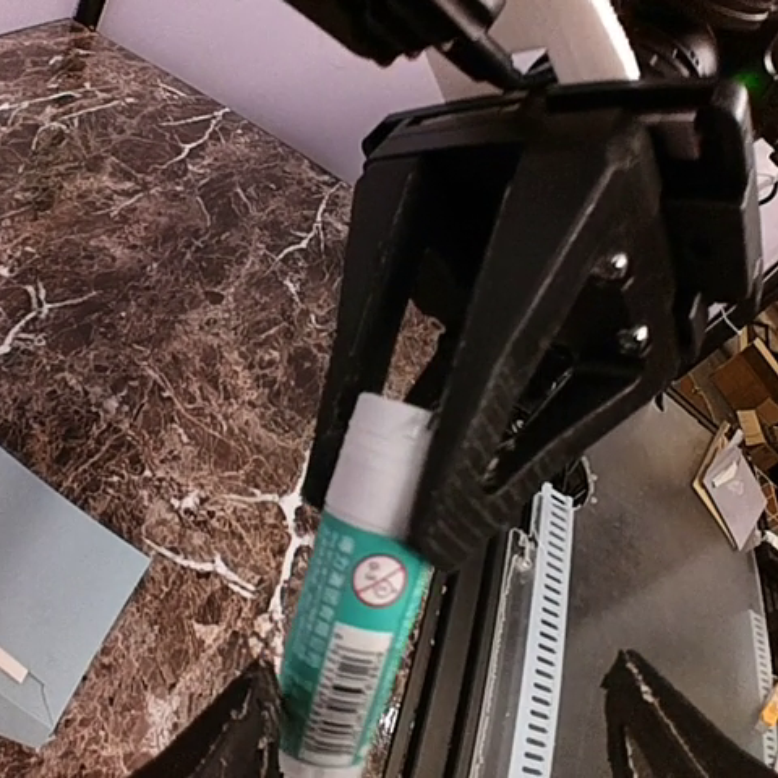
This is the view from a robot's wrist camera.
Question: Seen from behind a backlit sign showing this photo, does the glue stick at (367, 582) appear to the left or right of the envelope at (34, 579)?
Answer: left

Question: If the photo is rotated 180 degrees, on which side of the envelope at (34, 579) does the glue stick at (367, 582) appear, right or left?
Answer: left

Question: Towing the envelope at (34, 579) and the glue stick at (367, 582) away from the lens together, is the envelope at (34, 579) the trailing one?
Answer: no

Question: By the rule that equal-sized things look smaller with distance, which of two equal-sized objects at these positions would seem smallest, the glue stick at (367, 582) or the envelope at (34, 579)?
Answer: the envelope

